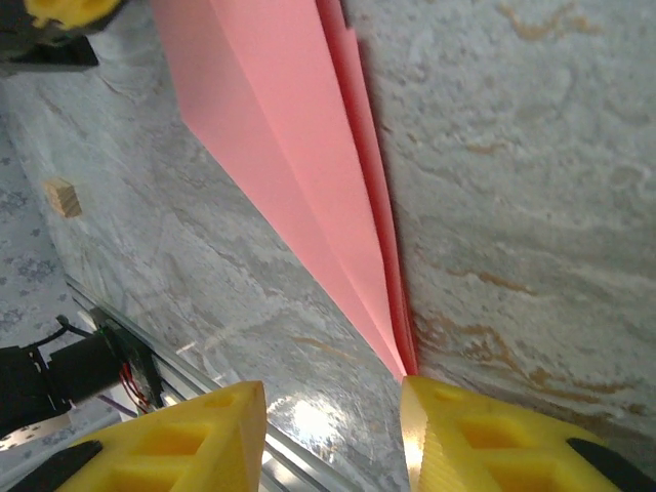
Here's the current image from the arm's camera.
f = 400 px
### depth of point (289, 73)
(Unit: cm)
~10.7 cm

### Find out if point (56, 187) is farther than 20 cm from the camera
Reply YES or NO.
YES

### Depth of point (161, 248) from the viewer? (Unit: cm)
~24.0 cm

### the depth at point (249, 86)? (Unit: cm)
~12.2 cm

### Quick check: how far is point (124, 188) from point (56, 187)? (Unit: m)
~0.169 m

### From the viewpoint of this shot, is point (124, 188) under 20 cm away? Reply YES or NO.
NO

